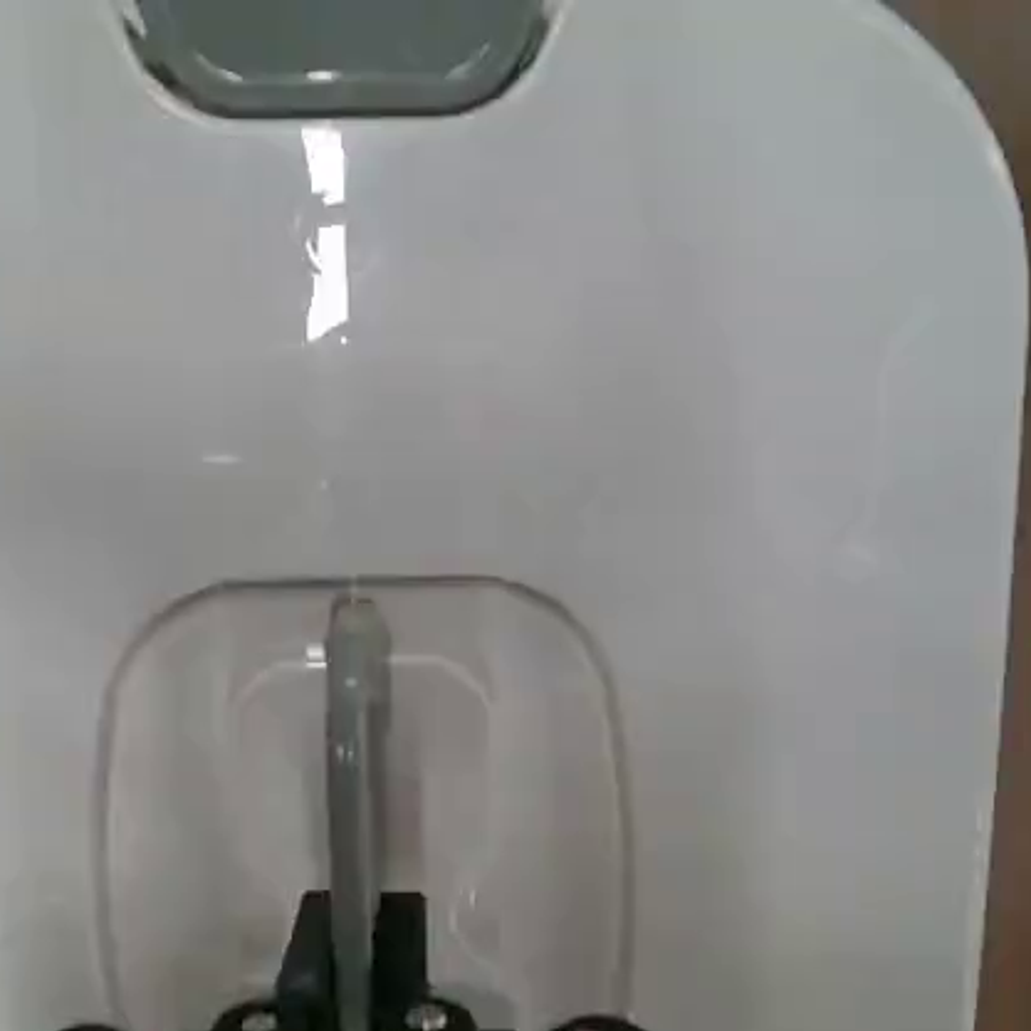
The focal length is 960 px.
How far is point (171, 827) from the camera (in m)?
0.171
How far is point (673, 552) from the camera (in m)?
0.162
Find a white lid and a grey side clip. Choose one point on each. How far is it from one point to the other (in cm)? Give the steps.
White lid: at (767, 493), depth ≈ 16.0 cm
Grey side clip: at (342, 48), depth ≈ 14.6 cm
Offset across the image ≈ 9.7 cm
Depth offset = 16.0 - 14.6 = 1.4 cm
Straight-line distance = √(offset across the image² + depth offset²) = √(9.7² + 1.4²) = 9.8 cm
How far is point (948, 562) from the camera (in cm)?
16.3
